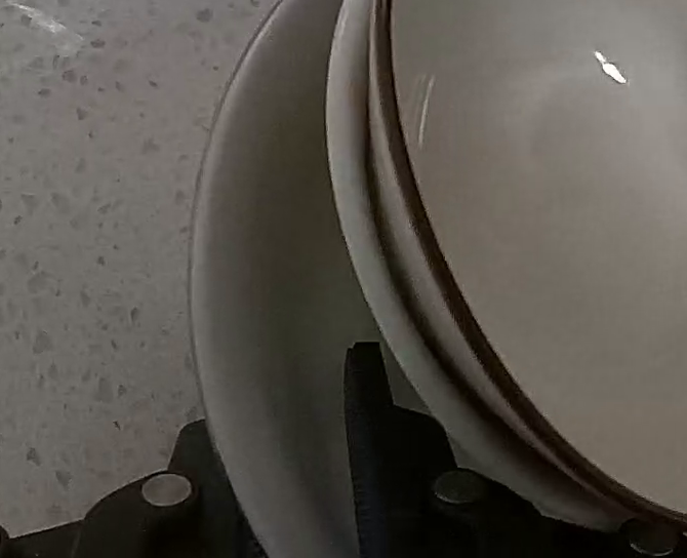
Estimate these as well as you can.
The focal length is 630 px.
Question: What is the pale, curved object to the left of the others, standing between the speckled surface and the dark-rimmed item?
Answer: A plate or shallow dish

Question: Range to the white plate at (270, 204)?
Answer: 3.7 inches.

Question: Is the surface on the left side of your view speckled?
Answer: Yes, it's speckled.

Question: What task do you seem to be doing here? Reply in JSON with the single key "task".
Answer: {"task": "handling dishes, perhaps loading or unloading a dish rack"}

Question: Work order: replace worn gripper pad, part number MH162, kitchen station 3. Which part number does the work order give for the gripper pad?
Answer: The part number for the gripper pad is MH162.

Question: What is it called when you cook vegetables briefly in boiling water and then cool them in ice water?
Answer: Blanching

